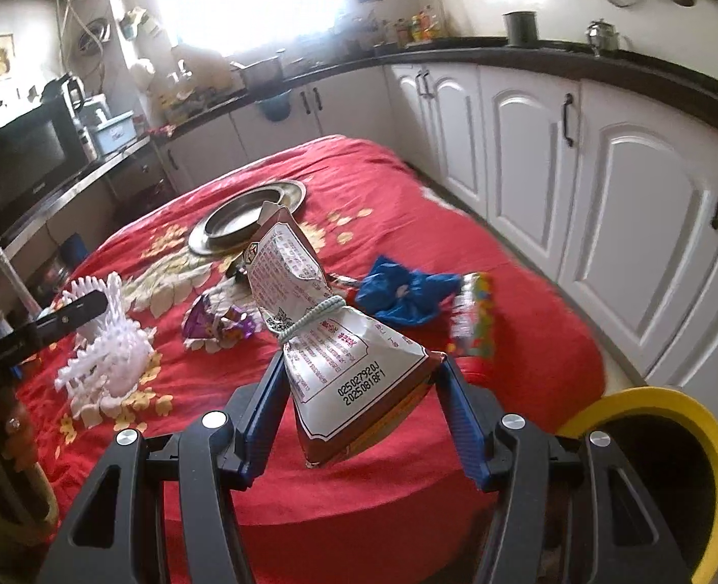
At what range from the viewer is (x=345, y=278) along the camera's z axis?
11.37 inches

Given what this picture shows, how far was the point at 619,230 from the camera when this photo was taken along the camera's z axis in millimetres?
493

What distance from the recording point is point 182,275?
367mm

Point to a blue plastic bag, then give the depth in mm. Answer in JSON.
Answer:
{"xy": [402, 294], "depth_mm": 239}

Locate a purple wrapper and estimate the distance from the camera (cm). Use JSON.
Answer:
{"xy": [214, 327], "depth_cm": 26.7}

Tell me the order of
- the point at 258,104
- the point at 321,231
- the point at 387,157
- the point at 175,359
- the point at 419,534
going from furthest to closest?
the point at 258,104 > the point at 387,157 > the point at 321,231 > the point at 175,359 > the point at 419,534

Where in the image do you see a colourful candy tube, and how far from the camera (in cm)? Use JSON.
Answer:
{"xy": [476, 322], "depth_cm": 19.9}

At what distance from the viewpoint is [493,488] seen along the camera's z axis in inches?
2.49

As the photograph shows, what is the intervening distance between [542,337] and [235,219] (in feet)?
1.488

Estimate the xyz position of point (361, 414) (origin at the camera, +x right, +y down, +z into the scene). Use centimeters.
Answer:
(0.1, 3.8, 9.2)

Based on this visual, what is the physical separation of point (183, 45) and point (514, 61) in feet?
6.165

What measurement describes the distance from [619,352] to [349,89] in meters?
1.610

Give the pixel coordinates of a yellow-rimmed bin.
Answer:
(672, 457)

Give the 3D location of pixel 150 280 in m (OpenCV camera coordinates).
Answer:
(-0.304, -0.014, 0.383)

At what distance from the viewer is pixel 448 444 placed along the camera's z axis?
0.172 m

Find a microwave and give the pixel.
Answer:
[15,161]

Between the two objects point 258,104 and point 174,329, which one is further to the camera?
point 258,104

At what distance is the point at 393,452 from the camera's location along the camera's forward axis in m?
0.176

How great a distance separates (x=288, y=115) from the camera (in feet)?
4.441

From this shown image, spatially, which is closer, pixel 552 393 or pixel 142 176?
pixel 552 393

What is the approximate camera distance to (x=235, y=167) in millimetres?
1468

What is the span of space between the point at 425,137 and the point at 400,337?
4.724 feet
